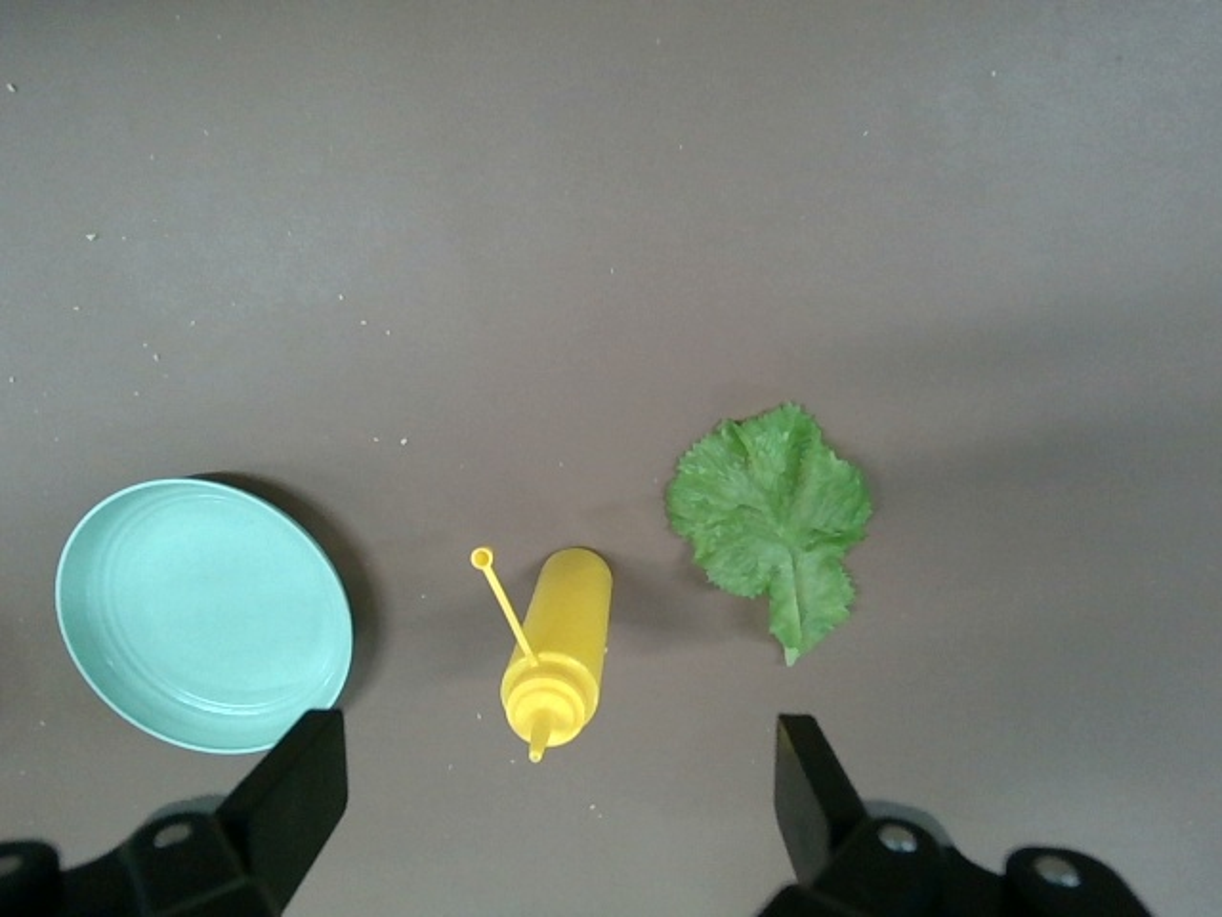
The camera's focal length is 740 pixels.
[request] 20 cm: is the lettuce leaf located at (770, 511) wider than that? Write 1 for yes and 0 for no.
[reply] 0
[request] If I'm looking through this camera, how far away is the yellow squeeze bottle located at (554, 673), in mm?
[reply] roughly 343 mm
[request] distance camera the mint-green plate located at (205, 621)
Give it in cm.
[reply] roughly 50.5 cm
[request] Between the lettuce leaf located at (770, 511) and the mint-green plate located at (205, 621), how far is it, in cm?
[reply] roughly 38.9 cm
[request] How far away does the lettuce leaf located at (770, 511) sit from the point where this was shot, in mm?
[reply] roughly 455 mm
